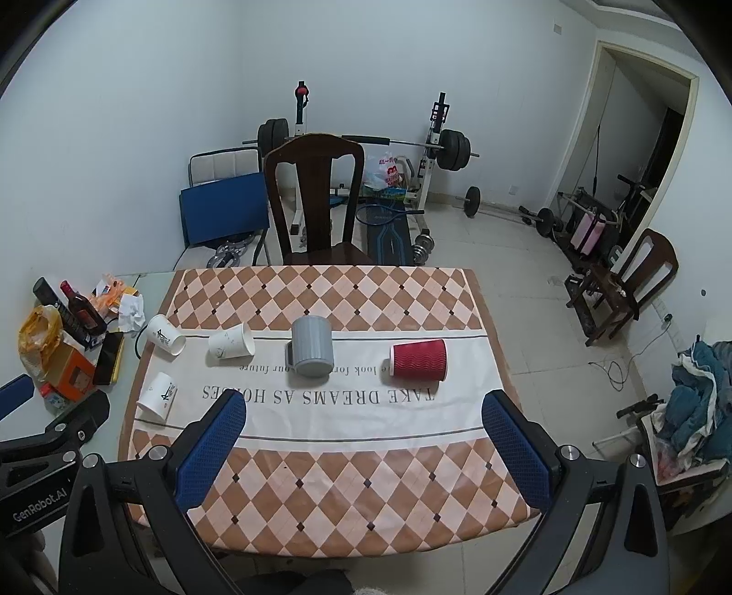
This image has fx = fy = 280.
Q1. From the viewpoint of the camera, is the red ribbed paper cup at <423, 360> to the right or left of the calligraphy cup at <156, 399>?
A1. Right

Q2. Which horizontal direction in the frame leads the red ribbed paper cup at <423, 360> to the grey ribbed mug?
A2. Left

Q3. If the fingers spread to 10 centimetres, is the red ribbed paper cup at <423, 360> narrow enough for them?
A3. Yes

